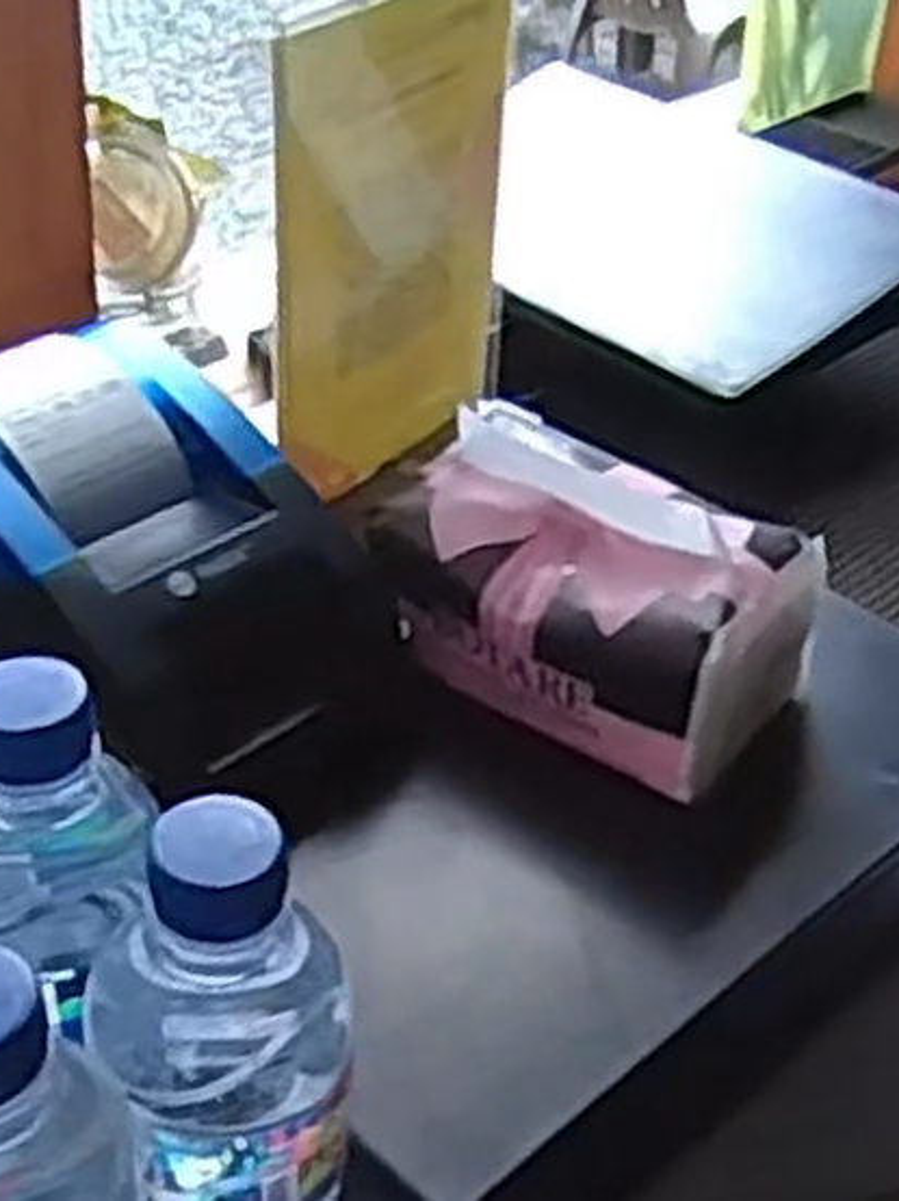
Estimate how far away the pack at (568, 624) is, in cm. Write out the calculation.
Edge pixels: (382, 497), (789, 701)
Real size: about 16.3 cm
Size in pixels = sqrt((789 - 382)^2 + (701 - 497)^2) = 455 px
Focal length: about 1700 px
Distance from the camera = focal length * real size / size in pixels = 1700 * 16.3 / 455 = 60.9 cm
